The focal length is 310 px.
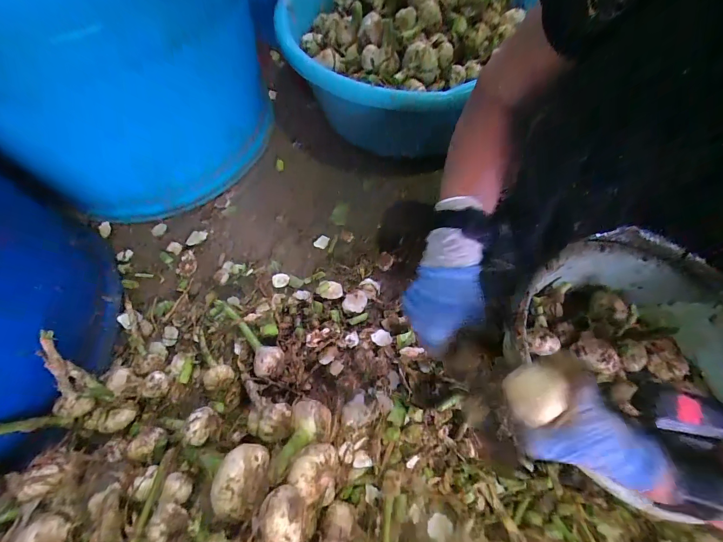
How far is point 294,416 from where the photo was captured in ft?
1.43

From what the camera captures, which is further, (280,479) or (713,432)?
(280,479)

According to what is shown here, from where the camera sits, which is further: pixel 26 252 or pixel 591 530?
pixel 26 252

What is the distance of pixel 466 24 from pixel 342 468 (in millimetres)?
838

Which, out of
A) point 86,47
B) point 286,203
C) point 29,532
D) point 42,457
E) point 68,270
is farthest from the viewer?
point 286,203

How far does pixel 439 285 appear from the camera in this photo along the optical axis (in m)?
0.34

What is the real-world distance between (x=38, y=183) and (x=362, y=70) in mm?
652

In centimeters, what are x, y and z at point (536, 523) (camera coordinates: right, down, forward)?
(23.9, 34.6, 42.0)

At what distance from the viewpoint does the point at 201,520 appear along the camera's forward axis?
32.9 cm

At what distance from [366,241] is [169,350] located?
414 mm

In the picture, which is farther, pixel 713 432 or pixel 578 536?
pixel 578 536

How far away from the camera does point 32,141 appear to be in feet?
1.81

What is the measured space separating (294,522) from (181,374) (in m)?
0.31

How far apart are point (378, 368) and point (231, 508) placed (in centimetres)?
25.9

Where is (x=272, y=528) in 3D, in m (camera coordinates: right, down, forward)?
(-0.084, 0.244, 0.291)

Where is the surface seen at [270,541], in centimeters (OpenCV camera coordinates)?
(-8.5, 25.3, 28.7)

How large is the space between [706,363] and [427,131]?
605 millimetres

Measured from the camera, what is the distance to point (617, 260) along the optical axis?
19.13 inches

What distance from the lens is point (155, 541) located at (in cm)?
33.4

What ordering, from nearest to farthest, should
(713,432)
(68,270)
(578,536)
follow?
1. (713,432)
2. (578,536)
3. (68,270)

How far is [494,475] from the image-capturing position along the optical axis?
1.454ft

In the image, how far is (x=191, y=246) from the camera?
2.065 ft

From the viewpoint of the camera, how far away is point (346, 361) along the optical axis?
20.08 inches
